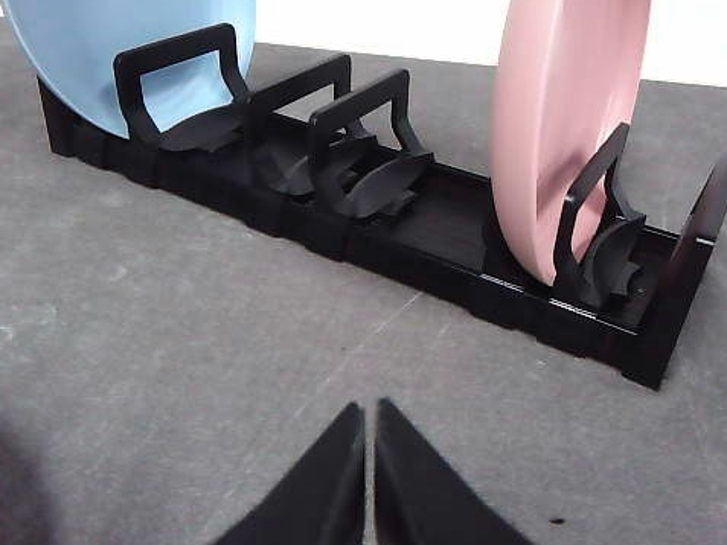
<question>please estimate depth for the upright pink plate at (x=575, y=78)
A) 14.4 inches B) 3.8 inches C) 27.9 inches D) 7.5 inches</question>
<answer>A)</answer>
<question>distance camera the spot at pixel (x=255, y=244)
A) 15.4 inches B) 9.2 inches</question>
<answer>A)</answer>
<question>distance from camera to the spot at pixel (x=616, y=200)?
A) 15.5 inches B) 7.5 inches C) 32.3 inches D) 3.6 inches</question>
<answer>A)</answer>
